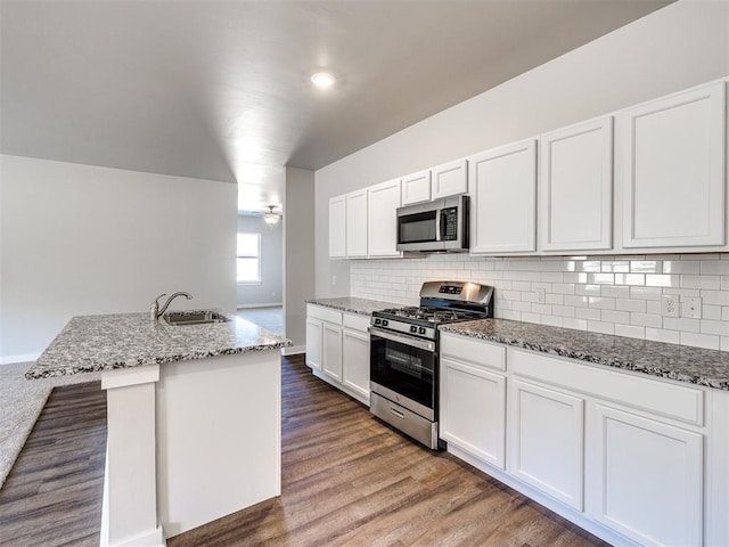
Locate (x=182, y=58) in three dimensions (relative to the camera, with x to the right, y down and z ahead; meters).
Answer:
(-1.19, -1.41, 2.35)

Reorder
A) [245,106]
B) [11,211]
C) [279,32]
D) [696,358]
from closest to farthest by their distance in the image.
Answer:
[696,358], [279,32], [245,106], [11,211]

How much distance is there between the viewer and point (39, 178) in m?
4.71

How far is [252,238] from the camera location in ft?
33.0

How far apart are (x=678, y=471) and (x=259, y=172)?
5.35 m

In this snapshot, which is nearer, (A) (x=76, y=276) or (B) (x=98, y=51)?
(B) (x=98, y=51)

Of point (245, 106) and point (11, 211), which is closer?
point (245, 106)

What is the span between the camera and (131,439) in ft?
5.14

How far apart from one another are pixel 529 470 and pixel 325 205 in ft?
13.1

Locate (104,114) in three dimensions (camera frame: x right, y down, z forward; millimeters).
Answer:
(-2368, -1446, 3266)

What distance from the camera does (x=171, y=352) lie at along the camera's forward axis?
1662 millimetres

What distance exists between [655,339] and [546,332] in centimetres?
52

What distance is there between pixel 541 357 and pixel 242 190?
20.0 ft

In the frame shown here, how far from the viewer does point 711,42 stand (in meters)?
1.77

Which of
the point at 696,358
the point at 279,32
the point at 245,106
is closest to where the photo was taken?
the point at 696,358

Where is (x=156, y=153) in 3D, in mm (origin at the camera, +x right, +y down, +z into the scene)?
(-2572, -1487, 4441)

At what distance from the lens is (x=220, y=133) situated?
3750 millimetres

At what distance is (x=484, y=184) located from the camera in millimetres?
2480

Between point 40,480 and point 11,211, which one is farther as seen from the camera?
point 11,211

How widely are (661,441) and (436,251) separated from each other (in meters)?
1.73

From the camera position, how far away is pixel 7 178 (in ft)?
14.9

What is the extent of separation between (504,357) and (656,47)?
188 centimetres

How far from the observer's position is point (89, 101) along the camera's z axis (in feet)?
9.86
